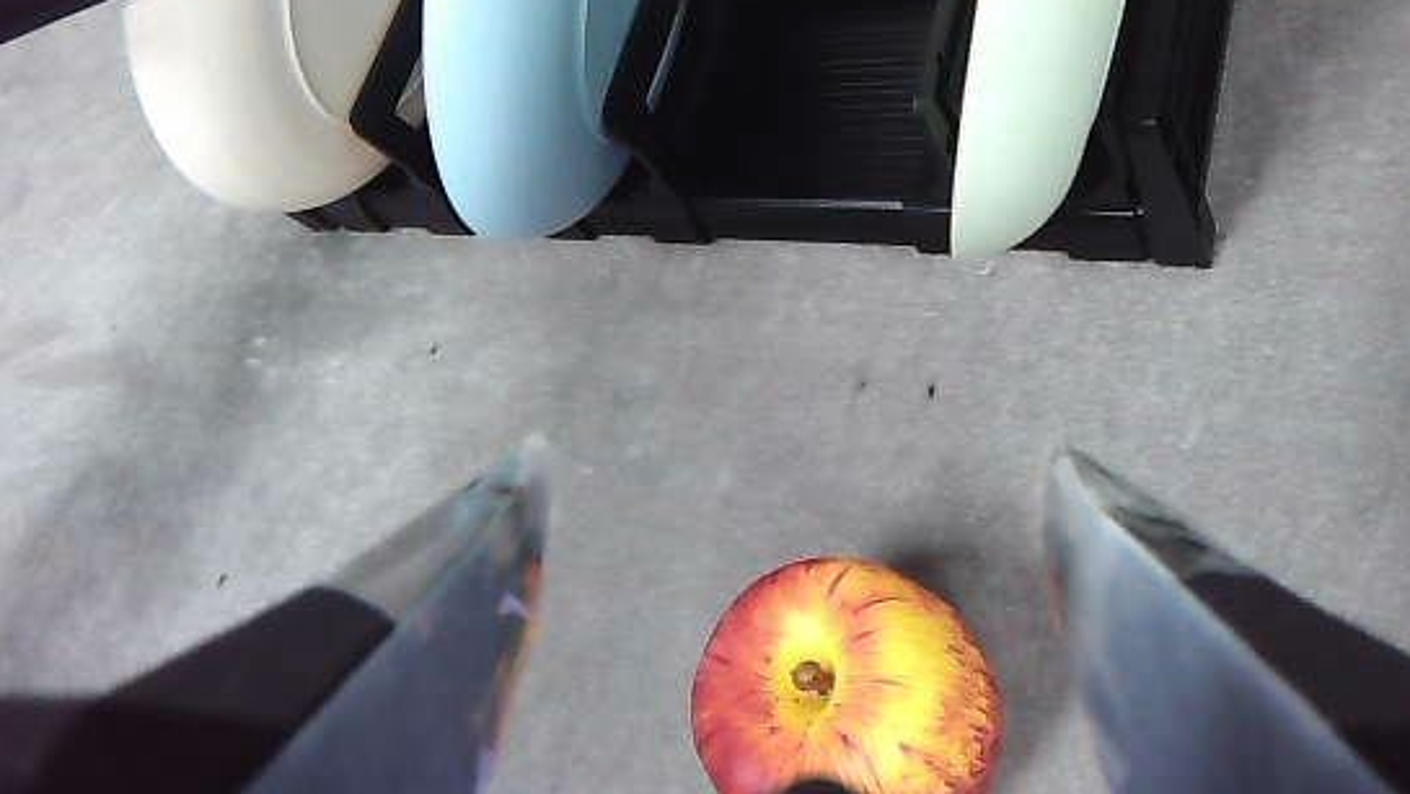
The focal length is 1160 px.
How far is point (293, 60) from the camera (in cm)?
39.9
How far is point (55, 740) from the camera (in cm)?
5.5
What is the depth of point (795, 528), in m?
0.365
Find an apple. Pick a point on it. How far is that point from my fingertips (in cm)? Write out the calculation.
Where the fingertips would meet: pixel (798, 480), depth ≈ 13.4 cm
Apple: pixel (844, 686), depth ≈ 27.0 cm
Forward = object depth - fingertip depth = 27.0 - 13.4 = 13.6 cm
Right of the fingertips ≈ 1.1 cm
Down from the fingertips ≈ 7.4 cm
Distance = √(forward² + right² + down²) = √(13.6² + 1.1² + 7.4²) = 15.5 cm
